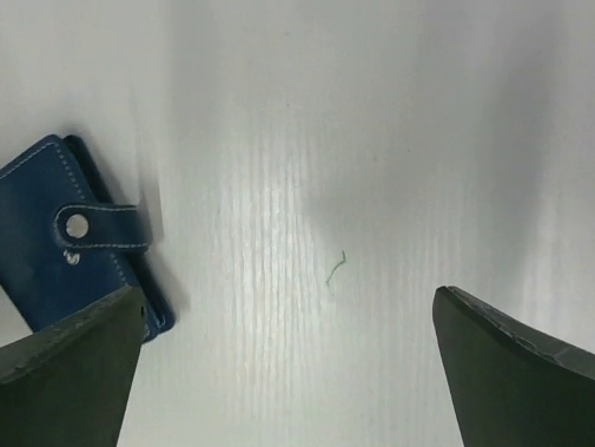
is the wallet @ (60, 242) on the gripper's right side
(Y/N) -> N
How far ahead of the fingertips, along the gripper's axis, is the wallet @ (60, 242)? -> 0.069 meters from the fingertips.
